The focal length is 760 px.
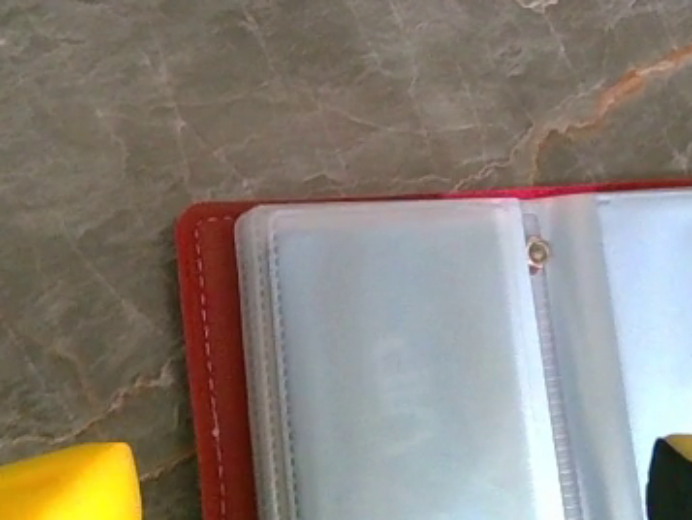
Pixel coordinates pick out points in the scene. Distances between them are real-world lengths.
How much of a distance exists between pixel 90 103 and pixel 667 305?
0.135 m

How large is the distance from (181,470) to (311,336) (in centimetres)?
3.4

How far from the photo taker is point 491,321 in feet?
0.508

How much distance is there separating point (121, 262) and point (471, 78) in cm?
8.9

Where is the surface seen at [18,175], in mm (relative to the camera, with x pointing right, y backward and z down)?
(-57, -135, -15)

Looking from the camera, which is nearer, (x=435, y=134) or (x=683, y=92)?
(x=435, y=134)

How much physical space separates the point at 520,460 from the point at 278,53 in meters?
0.096

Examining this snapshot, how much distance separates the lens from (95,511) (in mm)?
88

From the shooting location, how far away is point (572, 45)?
187 millimetres

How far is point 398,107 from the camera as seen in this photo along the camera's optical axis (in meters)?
0.166

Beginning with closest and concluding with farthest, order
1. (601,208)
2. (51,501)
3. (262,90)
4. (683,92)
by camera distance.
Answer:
(51,501), (262,90), (601,208), (683,92)

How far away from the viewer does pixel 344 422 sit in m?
0.138

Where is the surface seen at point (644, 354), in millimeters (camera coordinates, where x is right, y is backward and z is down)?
(69, -174, 21)

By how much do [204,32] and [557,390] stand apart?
0.345 ft

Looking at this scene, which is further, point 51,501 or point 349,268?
point 349,268

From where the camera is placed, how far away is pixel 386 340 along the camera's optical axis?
0.143 meters

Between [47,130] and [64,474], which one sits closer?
[64,474]

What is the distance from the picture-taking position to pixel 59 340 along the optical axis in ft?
0.442

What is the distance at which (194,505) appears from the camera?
5.54 inches

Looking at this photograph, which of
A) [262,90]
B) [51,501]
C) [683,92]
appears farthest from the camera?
[683,92]

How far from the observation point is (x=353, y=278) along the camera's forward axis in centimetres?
14.1

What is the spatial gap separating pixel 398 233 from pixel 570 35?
0.081 meters

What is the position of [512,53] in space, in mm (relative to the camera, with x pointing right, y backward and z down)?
(40, -180, -50)
